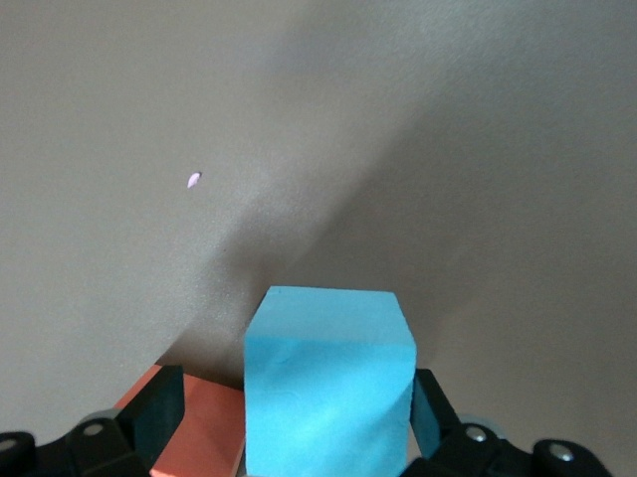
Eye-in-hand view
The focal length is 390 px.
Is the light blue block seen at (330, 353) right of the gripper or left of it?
Right.
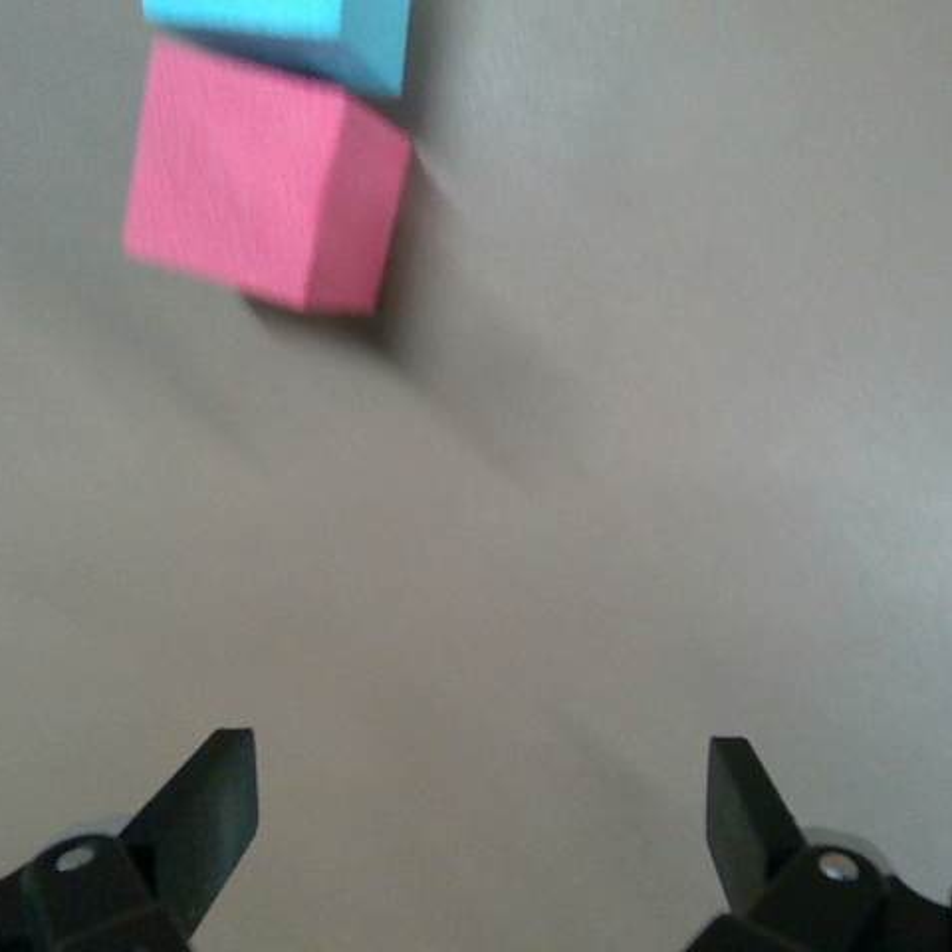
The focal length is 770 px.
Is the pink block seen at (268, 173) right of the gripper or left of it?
Left.
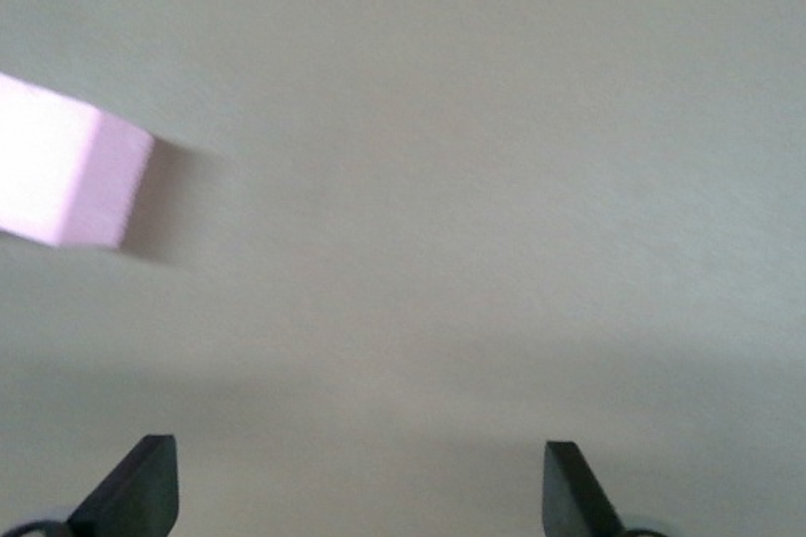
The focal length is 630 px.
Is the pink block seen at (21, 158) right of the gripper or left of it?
Left.
